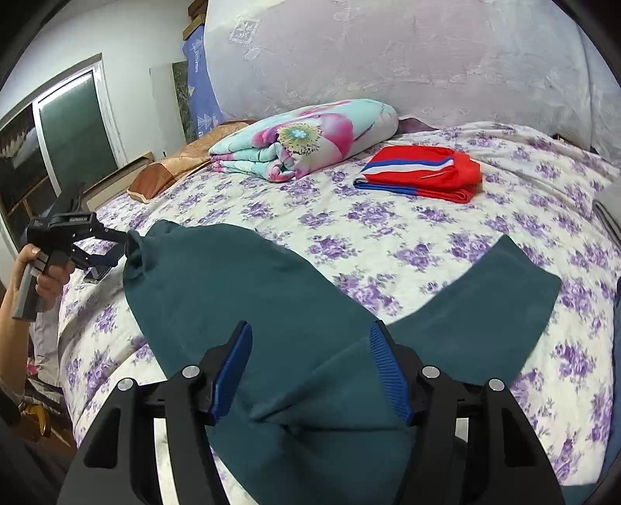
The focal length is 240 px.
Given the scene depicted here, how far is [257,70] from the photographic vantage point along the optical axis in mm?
724

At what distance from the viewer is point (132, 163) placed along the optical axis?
3.894 feet

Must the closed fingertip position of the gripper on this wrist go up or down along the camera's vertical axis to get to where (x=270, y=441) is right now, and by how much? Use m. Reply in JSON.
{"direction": "down", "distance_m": 0.080}

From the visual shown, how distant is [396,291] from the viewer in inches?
8.46

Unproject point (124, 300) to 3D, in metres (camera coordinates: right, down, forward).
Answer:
(-0.257, 0.049, 0.250)

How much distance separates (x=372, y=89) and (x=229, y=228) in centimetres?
63.7

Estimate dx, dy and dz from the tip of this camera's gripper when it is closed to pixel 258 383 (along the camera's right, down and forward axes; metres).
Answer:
(-0.042, 0.054, 0.033)

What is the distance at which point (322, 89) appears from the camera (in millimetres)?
673

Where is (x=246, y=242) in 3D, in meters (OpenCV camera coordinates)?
(-0.083, -0.028, 0.293)

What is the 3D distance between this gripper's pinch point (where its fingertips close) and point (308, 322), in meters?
0.069

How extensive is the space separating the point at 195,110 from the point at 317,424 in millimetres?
1789

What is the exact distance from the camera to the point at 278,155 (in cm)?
44.0

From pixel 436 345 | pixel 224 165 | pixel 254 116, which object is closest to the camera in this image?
pixel 436 345

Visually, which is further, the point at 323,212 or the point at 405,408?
the point at 323,212

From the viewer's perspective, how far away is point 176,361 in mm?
183

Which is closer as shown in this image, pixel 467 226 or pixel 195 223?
pixel 467 226

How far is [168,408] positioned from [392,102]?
802 mm

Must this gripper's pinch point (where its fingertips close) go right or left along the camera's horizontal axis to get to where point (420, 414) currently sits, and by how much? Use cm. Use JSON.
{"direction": "right", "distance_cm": 3.3}

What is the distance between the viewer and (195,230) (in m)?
0.326

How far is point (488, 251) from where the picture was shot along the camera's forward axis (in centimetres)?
22.6

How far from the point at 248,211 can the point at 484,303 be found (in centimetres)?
35.2

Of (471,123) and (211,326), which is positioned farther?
(471,123)

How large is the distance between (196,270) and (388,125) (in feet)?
1.981

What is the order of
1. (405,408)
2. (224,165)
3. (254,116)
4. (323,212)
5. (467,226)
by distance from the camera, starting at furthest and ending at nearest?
(254,116) > (224,165) > (323,212) > (467,226) > (405,408)

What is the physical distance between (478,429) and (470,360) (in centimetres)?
11.2

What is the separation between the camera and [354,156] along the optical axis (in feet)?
1.756

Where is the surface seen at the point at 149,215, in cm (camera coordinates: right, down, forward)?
(-41.5, -12.7, 49.9)
